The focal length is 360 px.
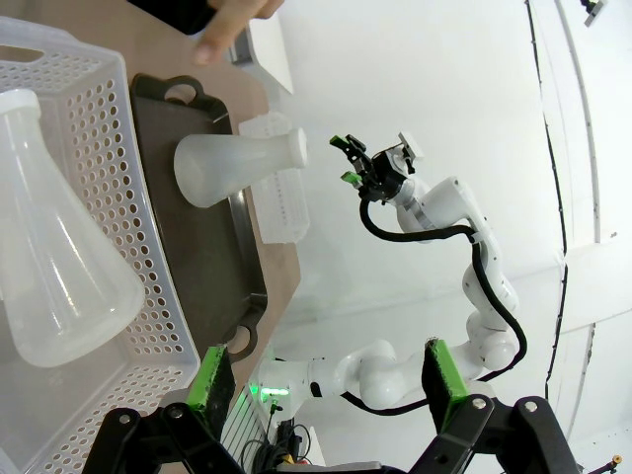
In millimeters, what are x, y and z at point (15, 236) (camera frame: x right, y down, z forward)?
(-169, -3, 150)

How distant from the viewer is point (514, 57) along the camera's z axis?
1388 mm

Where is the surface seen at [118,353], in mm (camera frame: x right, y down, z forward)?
(-187, 105, 294)

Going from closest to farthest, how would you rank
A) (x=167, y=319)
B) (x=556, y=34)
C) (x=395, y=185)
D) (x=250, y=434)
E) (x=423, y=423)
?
1. (x=167, y=319)
2. (x=395, y=185)
3. (x=250, y=434)
4. (x=556, y=34)
5. (x=423, y=423)

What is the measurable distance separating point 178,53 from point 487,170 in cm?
150.0

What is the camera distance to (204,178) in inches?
17.56

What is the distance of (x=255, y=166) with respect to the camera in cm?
44.6

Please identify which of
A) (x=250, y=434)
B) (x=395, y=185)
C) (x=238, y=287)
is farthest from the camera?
(x=250, y=434)

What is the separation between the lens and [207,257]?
506 mm

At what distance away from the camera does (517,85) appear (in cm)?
142.5

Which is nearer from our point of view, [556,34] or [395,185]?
[395,185]

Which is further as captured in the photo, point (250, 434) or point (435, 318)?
point (435, 318)

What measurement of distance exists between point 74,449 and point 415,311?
1.794 meters

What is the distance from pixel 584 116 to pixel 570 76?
22.1cm

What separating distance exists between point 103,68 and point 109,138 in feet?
0.197

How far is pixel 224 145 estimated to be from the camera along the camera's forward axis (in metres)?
0.442

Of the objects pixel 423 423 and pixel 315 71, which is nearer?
pixel 315 71

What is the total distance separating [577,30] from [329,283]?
196.7 centimetres

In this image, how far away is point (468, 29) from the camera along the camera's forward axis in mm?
1370

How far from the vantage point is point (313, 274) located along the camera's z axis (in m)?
1.822

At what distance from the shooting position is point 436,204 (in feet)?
2.388

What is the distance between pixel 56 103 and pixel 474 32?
172.9 centimetres

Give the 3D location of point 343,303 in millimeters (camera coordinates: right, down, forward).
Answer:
(144, 322, 1858)
